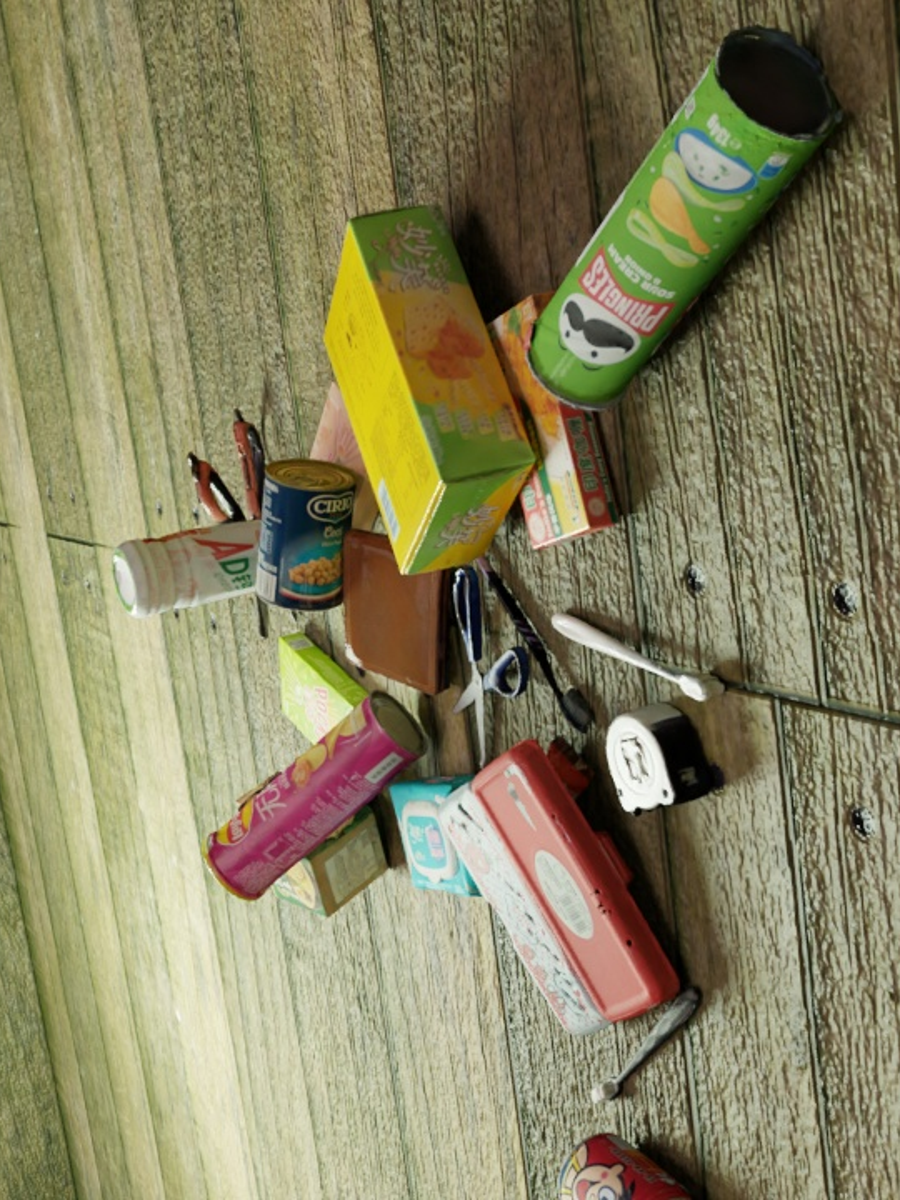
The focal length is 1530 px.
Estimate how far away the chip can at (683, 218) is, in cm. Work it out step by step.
Edge pixels: (805, 46), (557, 396)
Actual size parallel to the image plane ≈ 23.2 cm
Size in pixels = √((805 - 557)² + (396 - 46)²) = 429 px
Distance = focal length × actual size / size in pixels = 1530 × 23.2 / 429 = 82.7 cm
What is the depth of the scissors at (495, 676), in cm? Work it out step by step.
Edge pixels: (477, 566), (480, 768)
Actual size parallel to the image plane ≈ 15.4 cm
Size in pixels = √((480 - 477)² + (768 - 566)²) = 202 px
Distance = focal length × actual size / size in pixels = 1530 × 15.4 / 202 = 116.6 cm
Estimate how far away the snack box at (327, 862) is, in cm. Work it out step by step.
Edge pixels: (275, 897), (374, 814)
Actual size parallel to the image plane ≈ 12.0 cm
Size in pixels = √((374 - 275)² + (897 - 814)²) = 129 px
Distance = focal length × actual size / size in pixels = 1530 × 12.0 / 129 = 142.3 cm
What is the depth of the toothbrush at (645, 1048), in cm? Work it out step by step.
Edge pixels: (698, 989), (595, 1103)
Actual size parallel to the image plane ≈ 10.8 cm
Size in pixels = √((698 - 595)² + (1103 - 989)²) = 154 px
Distance = focal length × actual size / size in pixels = 1530 × 10.8 / 154 = 107.3 cm
